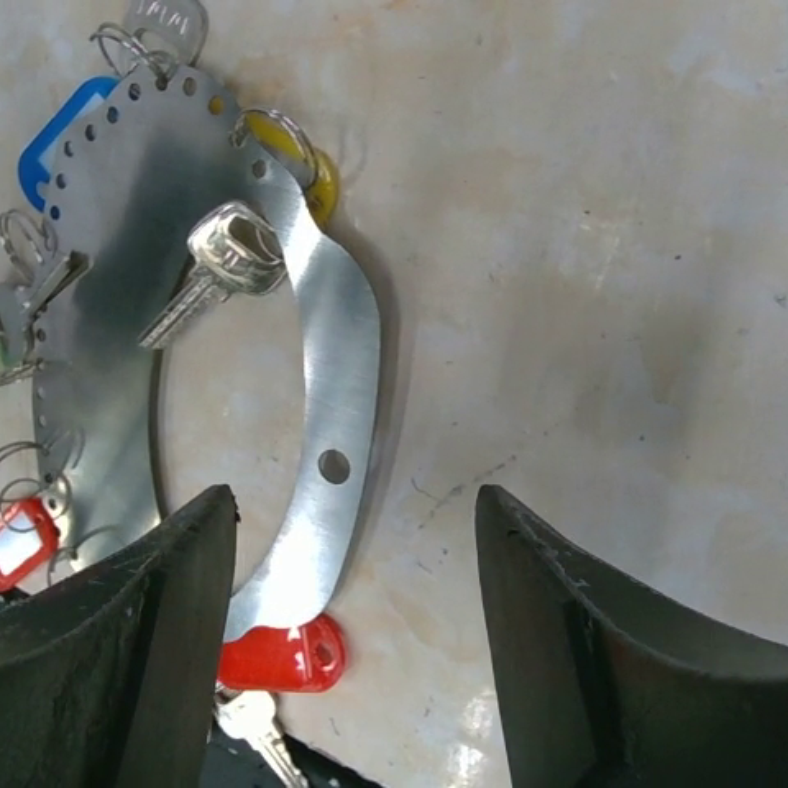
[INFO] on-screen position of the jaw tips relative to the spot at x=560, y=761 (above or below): above
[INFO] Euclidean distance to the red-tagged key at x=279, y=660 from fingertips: 0.079 meters
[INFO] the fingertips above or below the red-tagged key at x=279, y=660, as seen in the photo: above
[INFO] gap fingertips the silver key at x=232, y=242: 0.073 meters
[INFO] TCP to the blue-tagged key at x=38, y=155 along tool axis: 0.103 meters
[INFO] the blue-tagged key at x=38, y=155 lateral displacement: left by 0.092 meters
